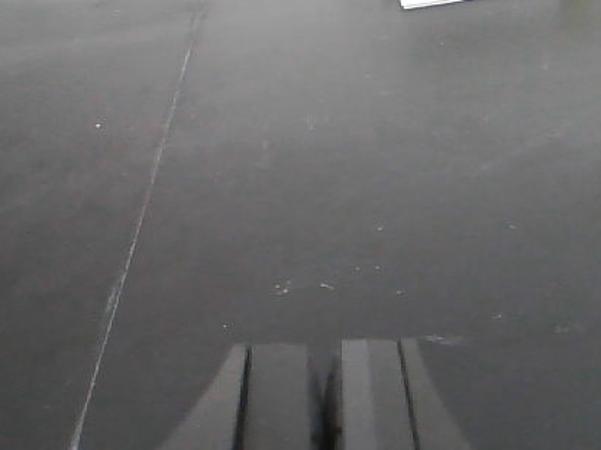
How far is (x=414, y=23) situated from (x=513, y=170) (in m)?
0.22

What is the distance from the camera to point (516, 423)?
25.3 centimetres

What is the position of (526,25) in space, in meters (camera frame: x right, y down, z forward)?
(0.166, -0.147, 0.518)

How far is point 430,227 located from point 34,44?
0.45 metres

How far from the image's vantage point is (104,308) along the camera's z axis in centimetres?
33.6

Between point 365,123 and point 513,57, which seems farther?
point 513,57

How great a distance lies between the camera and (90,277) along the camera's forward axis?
0.36 metres

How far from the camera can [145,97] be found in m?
0.52

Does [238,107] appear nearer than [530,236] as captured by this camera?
No

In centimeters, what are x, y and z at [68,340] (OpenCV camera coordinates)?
(-10.3, 5.2, 32.2)

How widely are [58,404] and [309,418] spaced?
23.0cm

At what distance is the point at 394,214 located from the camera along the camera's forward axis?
1.180 feet

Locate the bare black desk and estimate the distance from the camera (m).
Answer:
(312,184), 0.393 m

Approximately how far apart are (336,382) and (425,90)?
0.39m

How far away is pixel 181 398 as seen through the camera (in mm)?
286

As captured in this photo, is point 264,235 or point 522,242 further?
point 264,235

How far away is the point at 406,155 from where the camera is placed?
40.3 centimetres

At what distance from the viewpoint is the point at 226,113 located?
1.574 feet
